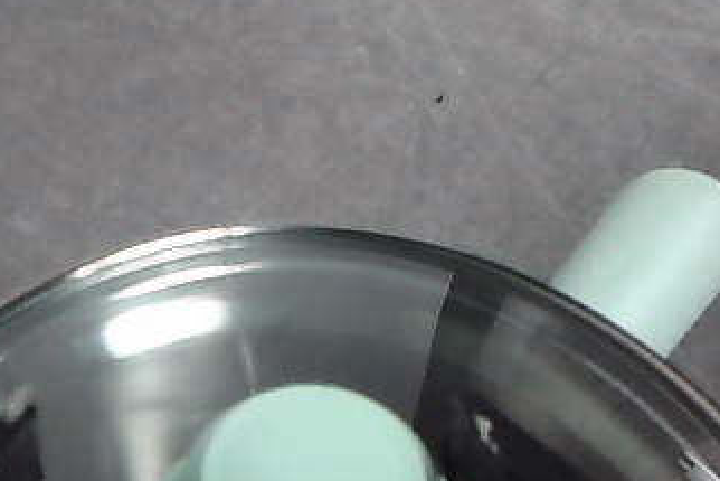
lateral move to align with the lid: left by 2 centimeters
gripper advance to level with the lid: 7 centimeters
